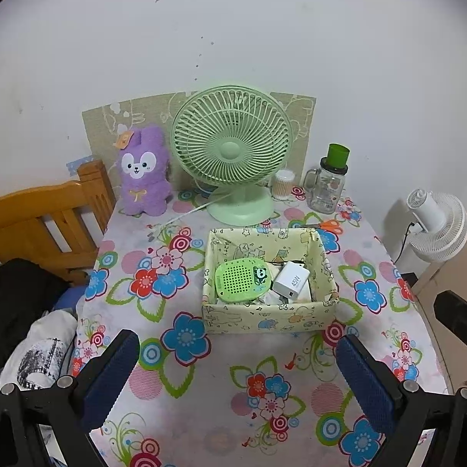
If the green desk fan at (230, 140) is going to bump into the green lid at (337, 152) by moving sideways, it has to move which way in the picture, right or left? Answer: right
Along the image's horizontal, which way should someone push the green lid at (337, 152) to move it toward the purple plush at (142, 163), right or left? Answer: left
If a list named the white charger block at (292, 277) as the compact one and the purple plush at (142, 163) as the bulky one, would the list contain an error? Answer: no
If the purple plush at (142, 163) is dragged toward the green desk fan at (230, 140), which side of the purple plush at (142, 163) leads, right or left? Answer: right
After setting the jaws for the white charger block at (292, 277) and then reaching for the green desk fan at (230, 140), is the jaw gap too wide or too narrow? Answer: too narrow
